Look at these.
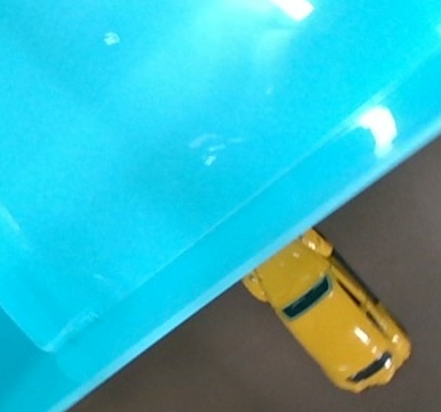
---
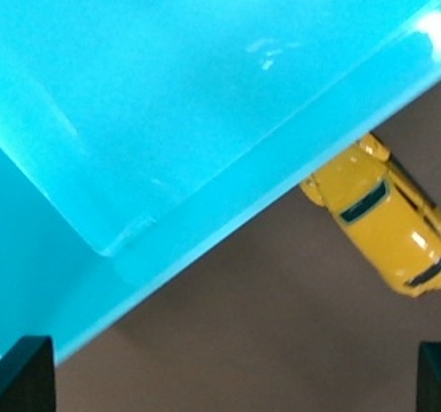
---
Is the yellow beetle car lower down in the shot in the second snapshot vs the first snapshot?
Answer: No.
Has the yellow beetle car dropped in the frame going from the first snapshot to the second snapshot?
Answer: No.
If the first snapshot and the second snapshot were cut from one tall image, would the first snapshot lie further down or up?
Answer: Up.
